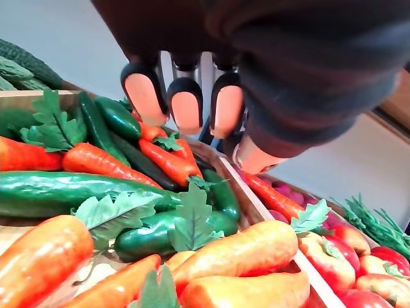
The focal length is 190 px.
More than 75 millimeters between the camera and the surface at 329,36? No.
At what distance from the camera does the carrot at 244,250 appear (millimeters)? 139 millimeters.
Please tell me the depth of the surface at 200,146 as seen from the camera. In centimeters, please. 47.6 centimeters.
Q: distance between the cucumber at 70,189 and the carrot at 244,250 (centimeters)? 15.1 centimeters.
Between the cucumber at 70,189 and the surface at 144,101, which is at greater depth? The cucumber at 70,189.
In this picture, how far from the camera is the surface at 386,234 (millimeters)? 463 millimeters.
